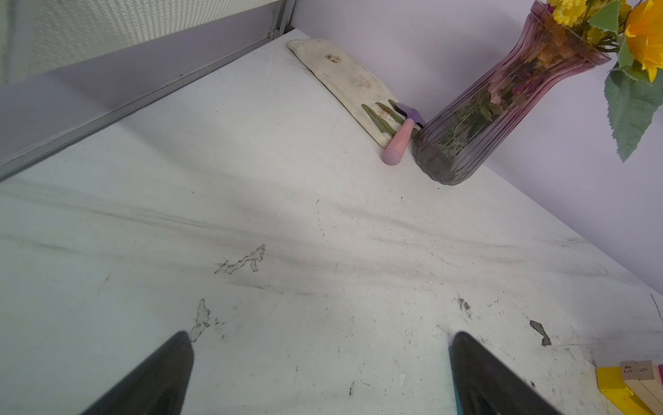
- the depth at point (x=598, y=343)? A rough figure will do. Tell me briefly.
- Maybe 0.38 meters.
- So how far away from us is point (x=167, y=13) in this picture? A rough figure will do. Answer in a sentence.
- It's roughly 0.12 meters from the lens.
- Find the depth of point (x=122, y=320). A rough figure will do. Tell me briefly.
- Looks like 0.18 meters.
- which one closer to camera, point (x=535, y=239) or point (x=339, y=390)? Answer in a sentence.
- Point (x=339, y=390) is closer.
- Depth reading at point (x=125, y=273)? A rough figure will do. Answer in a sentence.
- Point (x=125, y=273) sits about 0.19 meters away.
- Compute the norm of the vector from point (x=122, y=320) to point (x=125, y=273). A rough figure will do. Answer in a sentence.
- The distance is about 0.03 meters.
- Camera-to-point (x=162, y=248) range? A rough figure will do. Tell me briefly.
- Looks like 0.21 meters.
